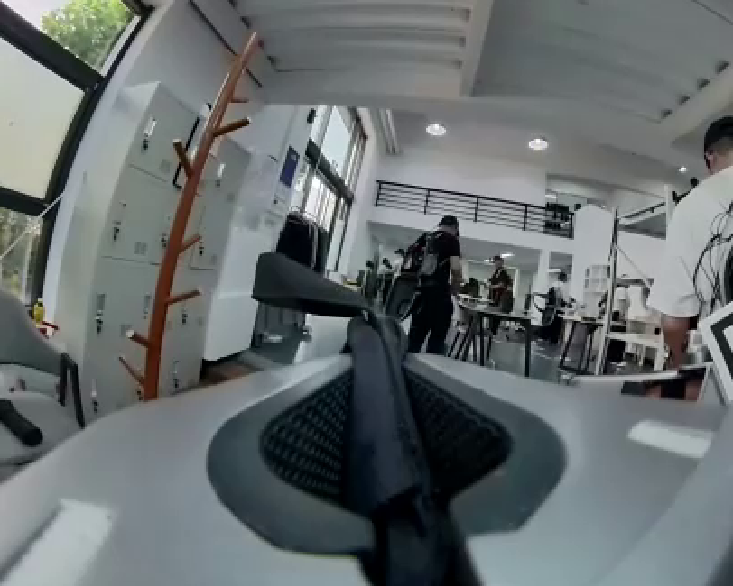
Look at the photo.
Camera distance of the spot at column 602, row 85?
around 4.2 feet
From the camera, how far is the spot at column 302, row 89?
around 6.6 feet
What's the depth to the spot at column 244, row 334?
around 7.5 feet
In this picture, how far from the camera is the spot at column 177, row 361?
around 5.6 feet
Kindly provide the distance between the spot at column 177, row 361 and the spot at column 302, row 320.
around 6.0 feet
